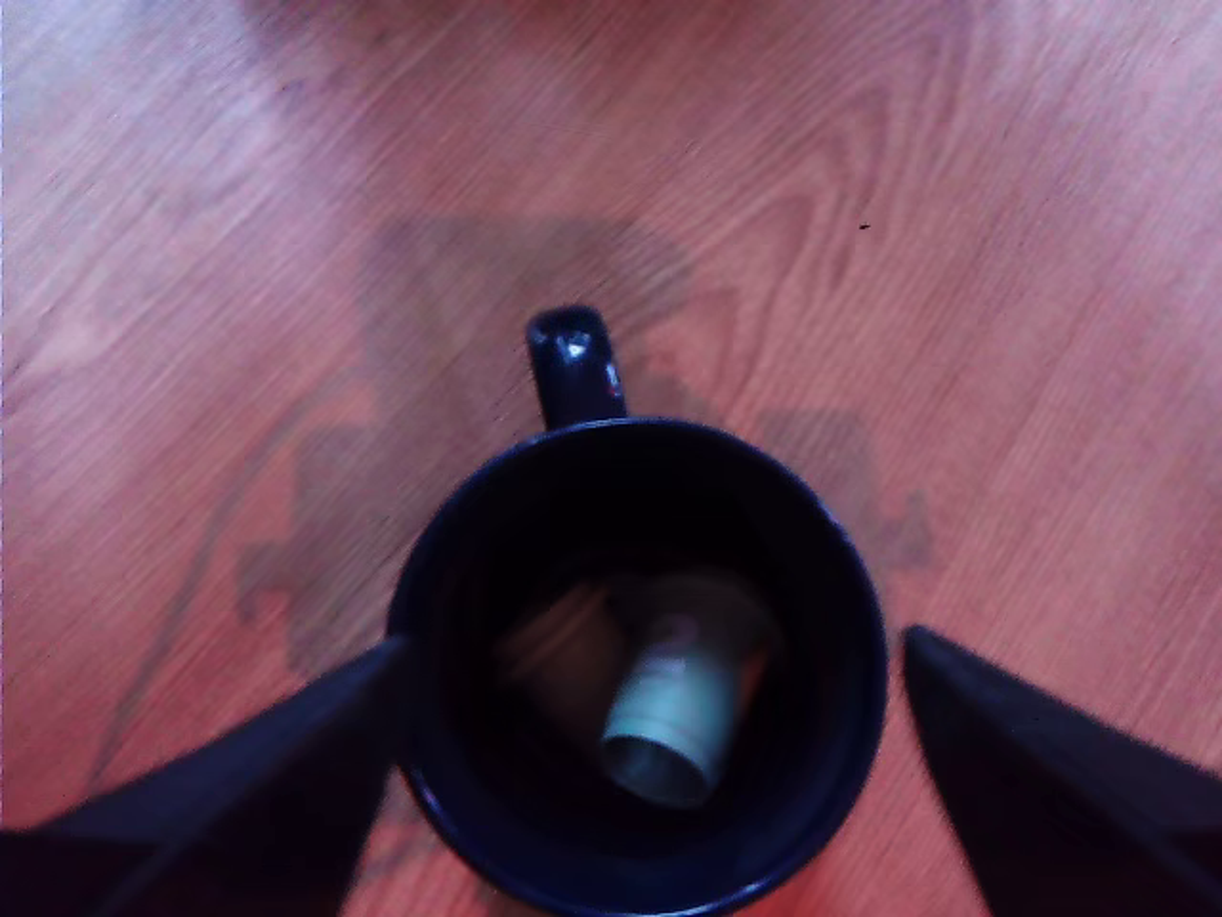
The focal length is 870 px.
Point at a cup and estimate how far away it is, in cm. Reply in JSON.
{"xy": [613, 495], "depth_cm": 18.3}
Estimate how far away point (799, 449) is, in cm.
24.8
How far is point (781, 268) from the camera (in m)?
0.26
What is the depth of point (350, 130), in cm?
27.3
